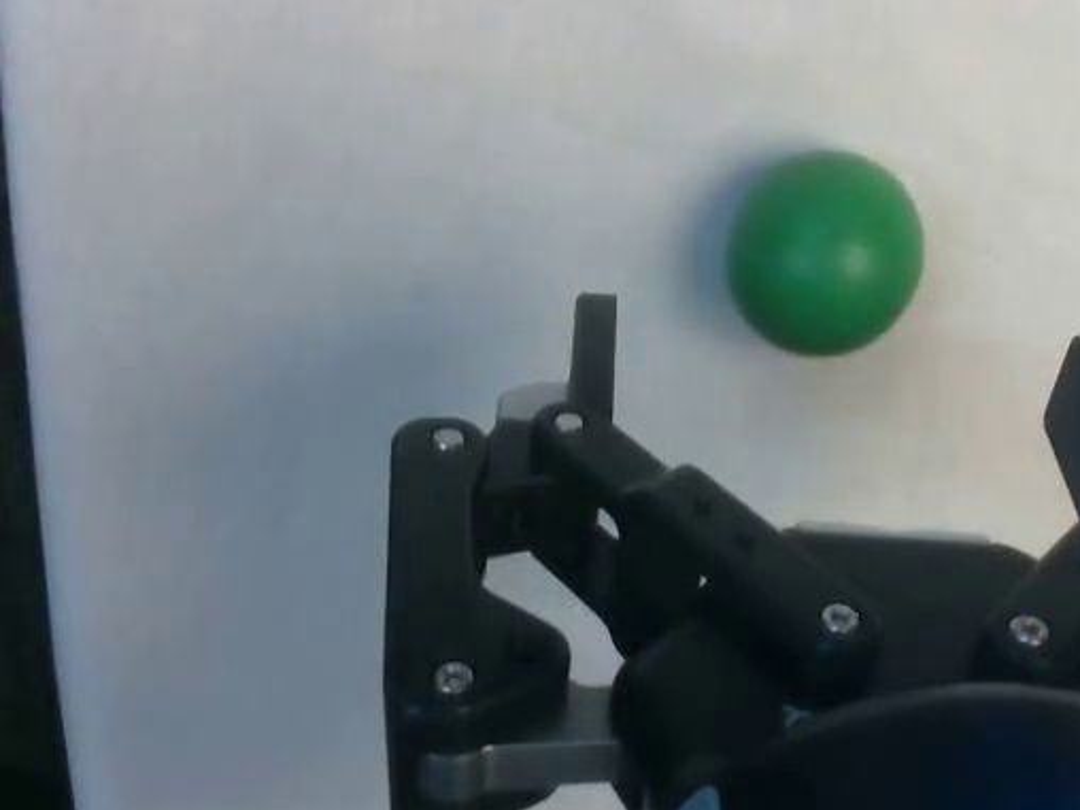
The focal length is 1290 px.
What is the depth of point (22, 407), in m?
0.332
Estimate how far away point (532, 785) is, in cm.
14.9
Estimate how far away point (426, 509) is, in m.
0.168
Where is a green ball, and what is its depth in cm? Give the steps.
Pixel: (823, 247)
Endpoints: (825, 149), (825, 356)
Size in the image = 356 - 149 = 207 px
Physical size ~ 4.3 cm
Distance from the camera = focal length * physical size / size in the image = 1290 * 4.3 / 207 = 26.8 cm
